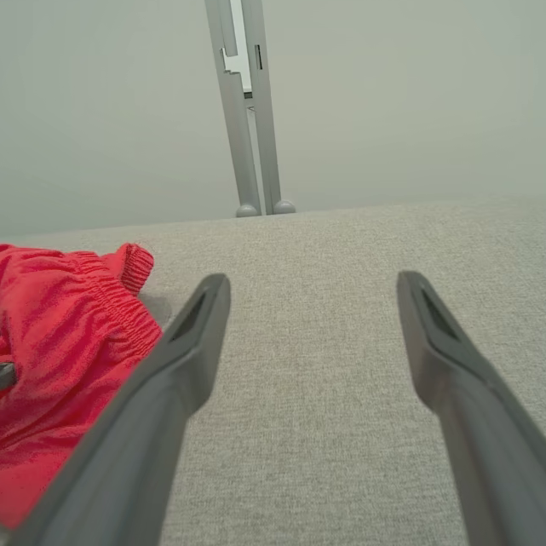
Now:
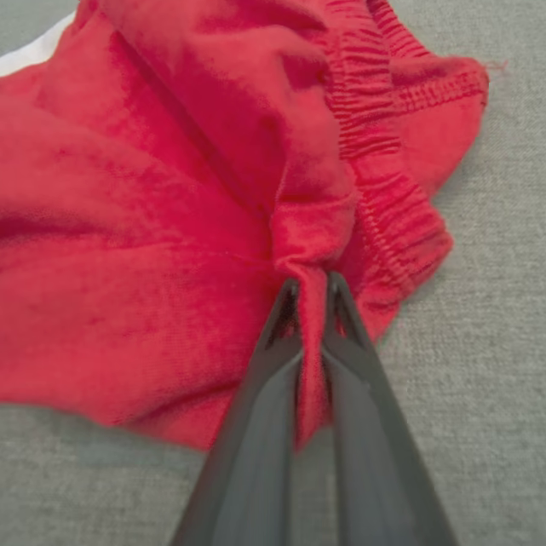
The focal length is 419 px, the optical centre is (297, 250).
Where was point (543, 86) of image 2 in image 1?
[380, 374]
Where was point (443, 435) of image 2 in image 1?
out of view
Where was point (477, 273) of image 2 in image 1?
[326, 525]
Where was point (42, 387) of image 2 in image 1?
out of view
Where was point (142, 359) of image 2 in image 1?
out of view
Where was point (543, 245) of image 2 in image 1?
[367, 503]
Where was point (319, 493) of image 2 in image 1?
out of view
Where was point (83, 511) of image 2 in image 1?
out of view
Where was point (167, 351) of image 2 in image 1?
out of view
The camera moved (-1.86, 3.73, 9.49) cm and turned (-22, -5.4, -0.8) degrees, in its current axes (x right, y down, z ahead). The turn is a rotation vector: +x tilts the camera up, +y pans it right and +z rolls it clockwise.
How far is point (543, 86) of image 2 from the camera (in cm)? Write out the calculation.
Same point in image 1: (380, 374)
Lens distortion: small
Without the rotation = (380, 374) rotated by (22, 5.4, 0.8) degrees = (418, 212)
Shift in y = 212 - 86 = 126 px
Pixels from centre = 212 - 250 = -38 px
Depth = (focal length * move down - pixels from centre * move ahead) / shift = (419 * 3.73 - (-38) * 9.49) / 126 = (1562.87 - (-360.62)) / 126 = 1923.49 / 126 = 15.3 cm
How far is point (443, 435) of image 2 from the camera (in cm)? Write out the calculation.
Same point in image 1: out of view, so can't triangulate
Depth by eye ~ 9.3 cm
